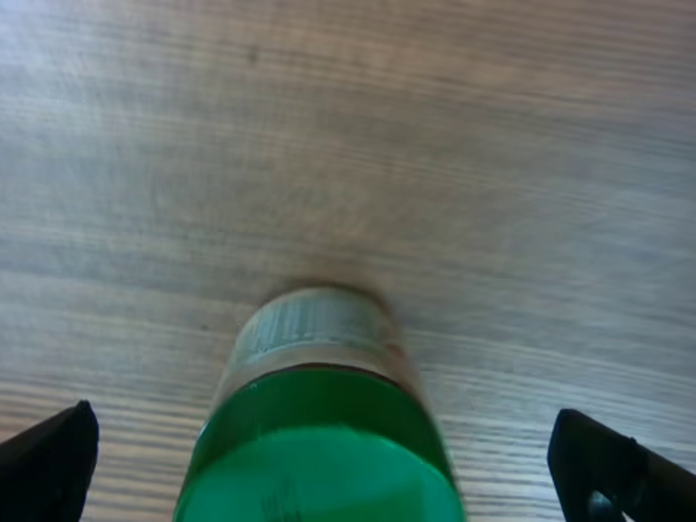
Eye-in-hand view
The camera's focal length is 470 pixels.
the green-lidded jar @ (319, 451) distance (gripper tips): 4 millimeters
